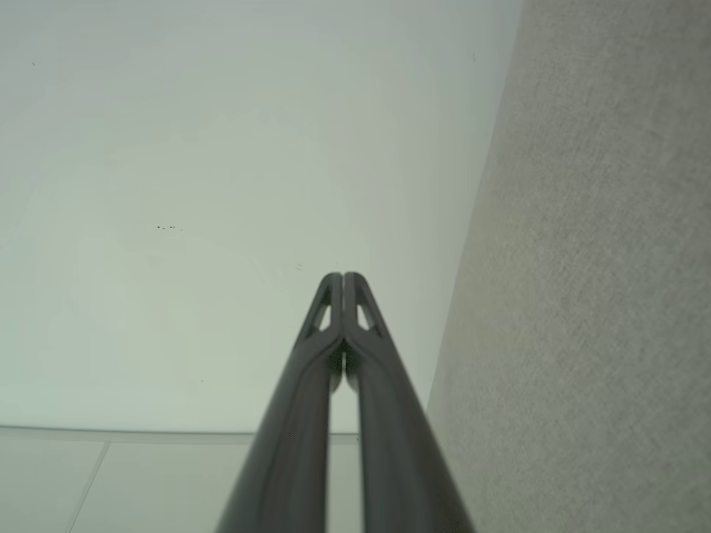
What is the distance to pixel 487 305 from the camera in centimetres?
34.2

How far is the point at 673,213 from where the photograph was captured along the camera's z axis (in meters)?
0.150

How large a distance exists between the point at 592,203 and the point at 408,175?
437mm

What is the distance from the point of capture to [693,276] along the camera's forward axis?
14.2cm

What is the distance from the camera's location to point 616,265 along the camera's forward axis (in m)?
0.181

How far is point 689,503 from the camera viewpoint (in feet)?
0.473

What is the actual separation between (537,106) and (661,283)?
6.02 inches

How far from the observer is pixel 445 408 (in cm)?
49.9

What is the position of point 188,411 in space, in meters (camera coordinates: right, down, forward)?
(-0.439, 0.381, 0.936)

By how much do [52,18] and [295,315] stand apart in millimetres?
624

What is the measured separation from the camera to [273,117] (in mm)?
554

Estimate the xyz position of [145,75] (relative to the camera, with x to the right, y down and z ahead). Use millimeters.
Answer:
(-309, -283, 512)

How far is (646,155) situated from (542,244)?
0.090m

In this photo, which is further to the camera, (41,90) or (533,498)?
(41,90)

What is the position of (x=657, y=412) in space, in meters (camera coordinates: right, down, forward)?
(0.131, 0.063, 0.159)

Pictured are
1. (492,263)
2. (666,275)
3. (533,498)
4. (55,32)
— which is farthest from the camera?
(55,32)

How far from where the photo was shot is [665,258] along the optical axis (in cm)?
15.4

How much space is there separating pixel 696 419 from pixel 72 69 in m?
0.746

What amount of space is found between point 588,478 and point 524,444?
6.8 centimetres

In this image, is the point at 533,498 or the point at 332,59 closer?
the point at 533,498

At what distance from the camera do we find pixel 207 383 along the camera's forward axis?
35.03 inches

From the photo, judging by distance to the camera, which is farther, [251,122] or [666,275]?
[251,122]

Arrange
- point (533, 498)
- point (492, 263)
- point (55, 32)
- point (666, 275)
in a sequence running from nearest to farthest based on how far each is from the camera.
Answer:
point (666, 275)
point (533, 498)
point (492, 263)
point (55, 32)
